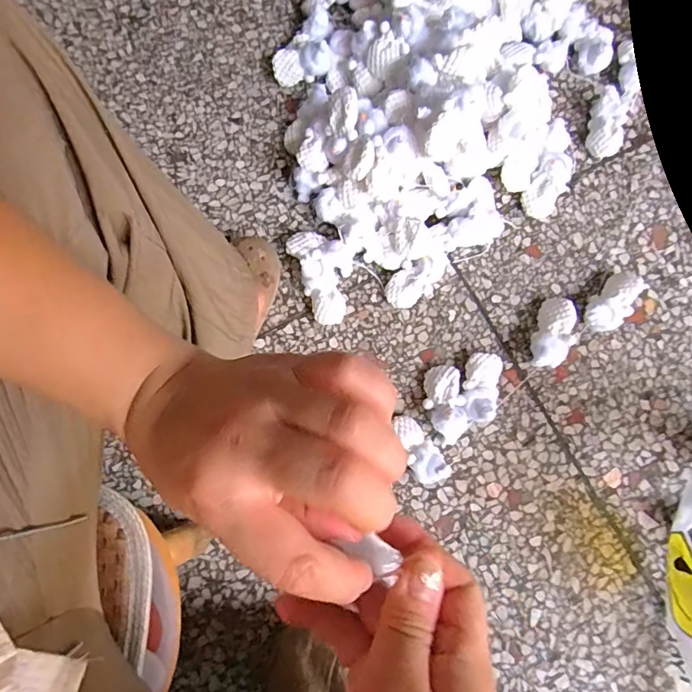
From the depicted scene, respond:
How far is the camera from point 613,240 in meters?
0.64

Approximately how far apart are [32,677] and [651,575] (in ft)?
2.00

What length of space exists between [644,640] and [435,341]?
41.3 cm

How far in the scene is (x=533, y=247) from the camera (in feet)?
2.10

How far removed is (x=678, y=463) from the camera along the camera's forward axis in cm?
57.9

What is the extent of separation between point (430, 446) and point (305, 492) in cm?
42.8

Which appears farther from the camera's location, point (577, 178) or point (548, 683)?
point (577, 178)

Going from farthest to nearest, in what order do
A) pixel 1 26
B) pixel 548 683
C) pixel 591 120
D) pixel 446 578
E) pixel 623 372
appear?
1. pixel 591 120
2. pixel 623 372
3. pixel 548 683
4. pixel 1 26
5. pixel 446 578

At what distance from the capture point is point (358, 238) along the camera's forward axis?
1.955 ft

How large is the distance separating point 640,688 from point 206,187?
80.3cm

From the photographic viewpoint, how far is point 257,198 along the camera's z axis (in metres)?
0.65

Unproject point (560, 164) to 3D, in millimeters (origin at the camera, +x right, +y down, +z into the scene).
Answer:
(282, -238, 626)

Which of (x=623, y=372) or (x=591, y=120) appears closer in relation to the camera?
(x=623, y=372)

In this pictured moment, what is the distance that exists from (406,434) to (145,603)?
1.021 feet

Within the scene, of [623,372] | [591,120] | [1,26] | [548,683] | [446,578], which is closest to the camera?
[446,578]

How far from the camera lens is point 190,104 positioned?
68.5 centimetres

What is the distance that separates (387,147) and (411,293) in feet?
0.58

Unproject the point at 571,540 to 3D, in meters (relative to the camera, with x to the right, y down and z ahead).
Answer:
(0.265, 0.229, 0.561)

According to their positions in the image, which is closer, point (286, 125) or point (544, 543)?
point (544, 543)

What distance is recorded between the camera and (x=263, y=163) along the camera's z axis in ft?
2.19

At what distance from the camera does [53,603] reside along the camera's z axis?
0.29m

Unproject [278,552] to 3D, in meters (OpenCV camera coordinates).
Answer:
(-0.023, 0.069, 0.159)

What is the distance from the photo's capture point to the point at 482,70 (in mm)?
592
